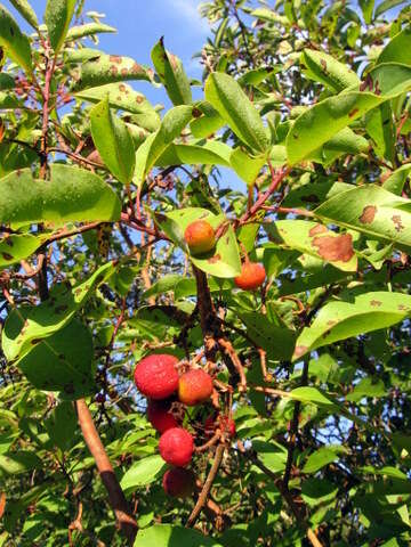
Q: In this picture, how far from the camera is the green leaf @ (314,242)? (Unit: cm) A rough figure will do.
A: Roughly 32 cm.
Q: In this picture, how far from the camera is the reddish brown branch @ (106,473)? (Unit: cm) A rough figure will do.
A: Roughly 41 cm.
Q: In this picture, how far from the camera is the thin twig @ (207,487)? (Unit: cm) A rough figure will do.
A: Roughly 33 cm.
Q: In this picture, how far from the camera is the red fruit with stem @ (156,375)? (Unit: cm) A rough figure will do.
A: Roughly 33 cm.
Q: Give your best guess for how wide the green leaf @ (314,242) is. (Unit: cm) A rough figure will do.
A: 2 cm wide.
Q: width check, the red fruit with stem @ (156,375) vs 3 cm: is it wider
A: no
